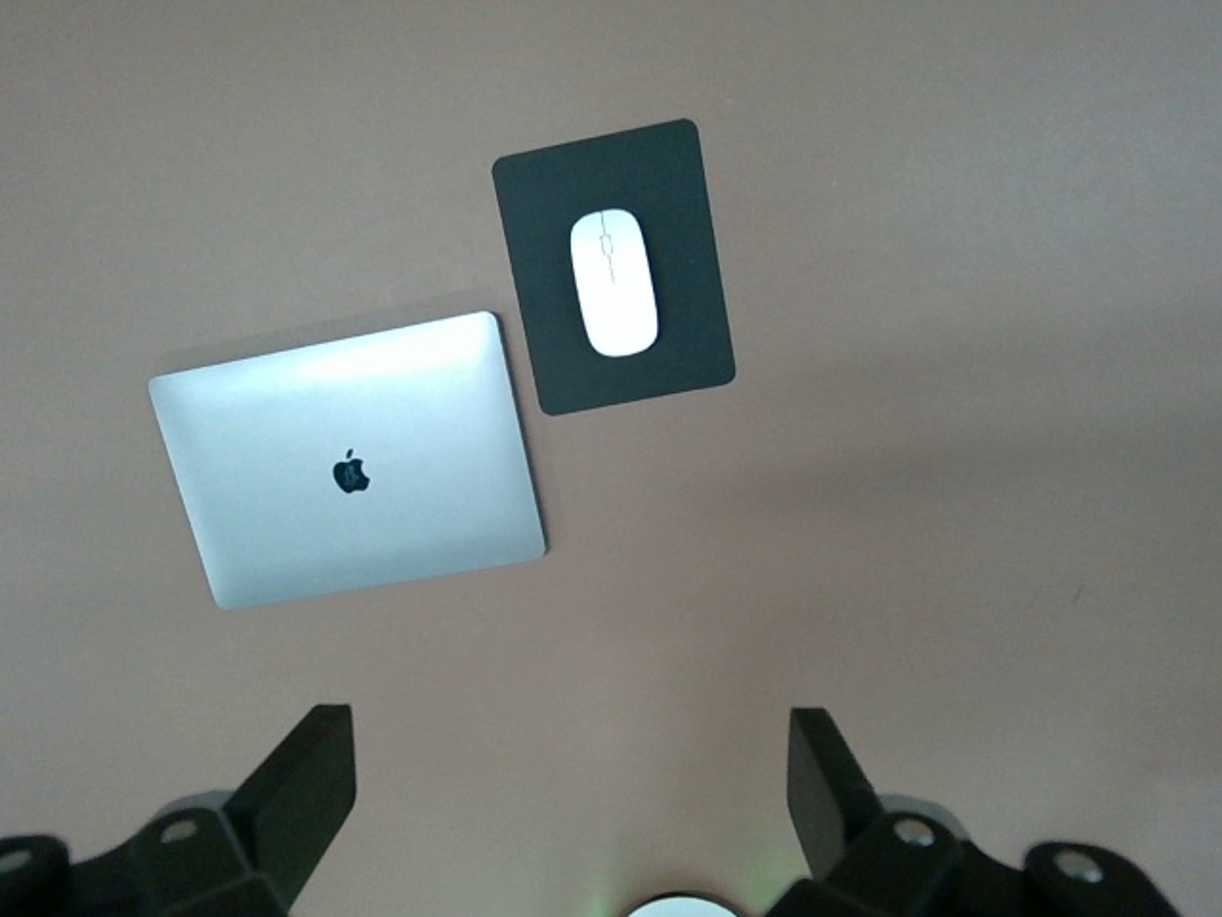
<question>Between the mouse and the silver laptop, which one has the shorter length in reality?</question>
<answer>The mouse</answer>
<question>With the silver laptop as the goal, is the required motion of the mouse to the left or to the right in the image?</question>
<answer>Left</answer>
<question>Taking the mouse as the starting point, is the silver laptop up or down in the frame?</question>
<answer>Down</answer>
